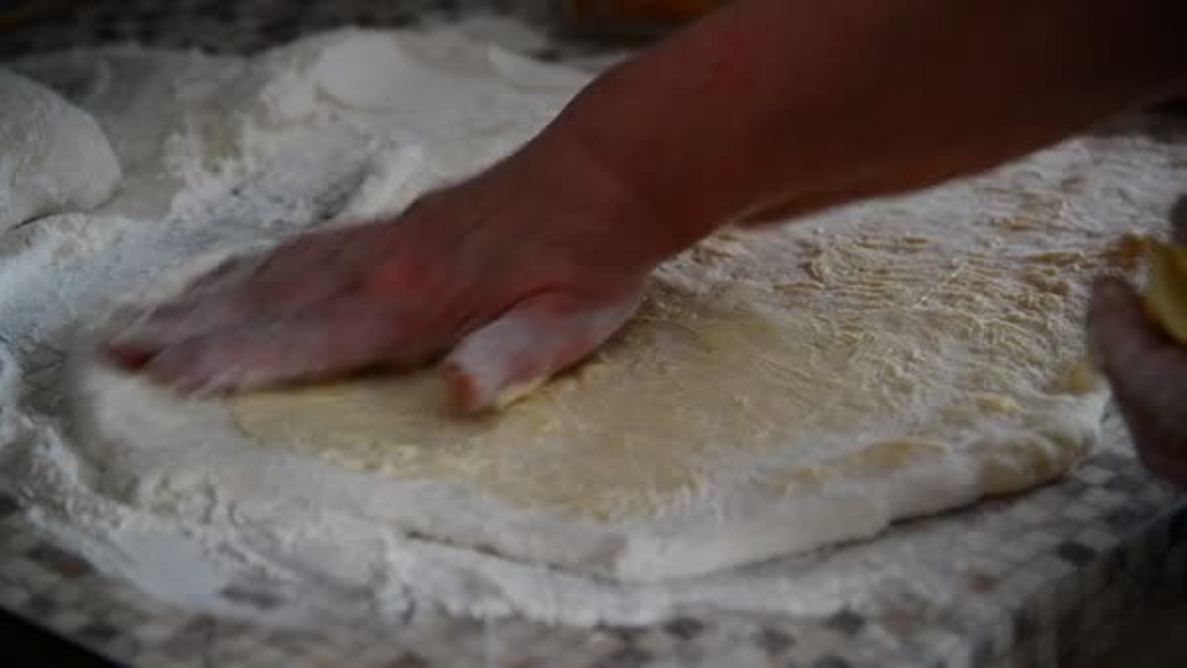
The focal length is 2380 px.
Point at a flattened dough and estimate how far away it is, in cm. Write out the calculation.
Location: (754, 405)
Edges: (262, 444), (1074, 358)
Apparent size = √((1074 − 262)² + (444 − 358)²) = 817 px
True size ≈ 27.0 cm
Distance from the camera = focal length × true size / apparent size = 2380 × 27.0 / 817 = 78.7 cm
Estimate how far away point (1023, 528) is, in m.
0.744
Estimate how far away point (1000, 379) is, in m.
0.808
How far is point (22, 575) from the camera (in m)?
0.733
